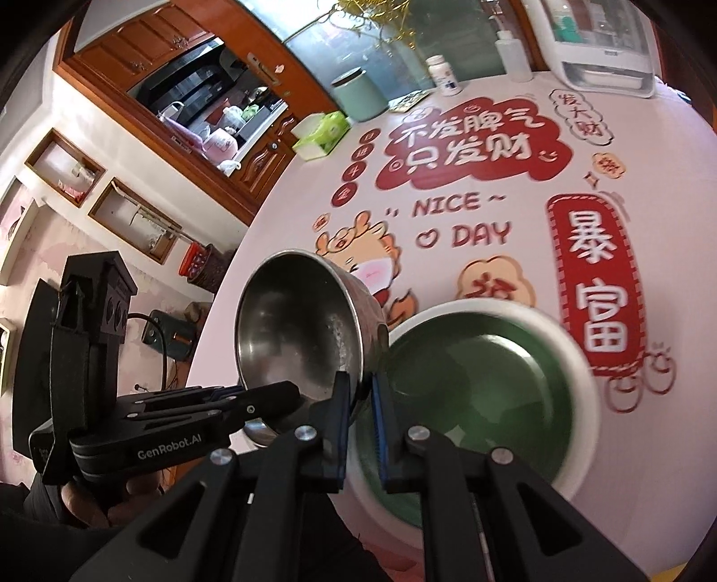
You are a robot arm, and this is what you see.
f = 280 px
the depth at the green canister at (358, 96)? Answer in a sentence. The z-distance from the camera to the green canister at (358, 96) is 52.8 cm.
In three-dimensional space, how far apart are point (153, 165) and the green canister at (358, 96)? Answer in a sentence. Between point (153, 165) and the green canister at (358, 96), the distance is 126.9 cm.
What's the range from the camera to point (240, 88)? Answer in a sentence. In camera coordinates, point (240, 88) has a depth of 157.1 cm.
